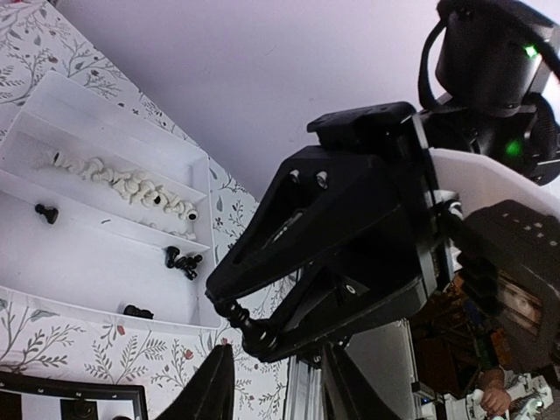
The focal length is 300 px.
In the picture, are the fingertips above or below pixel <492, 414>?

above

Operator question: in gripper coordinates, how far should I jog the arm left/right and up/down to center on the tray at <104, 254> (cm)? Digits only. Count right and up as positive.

-17.7, -7.2

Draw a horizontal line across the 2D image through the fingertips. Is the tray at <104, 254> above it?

yes

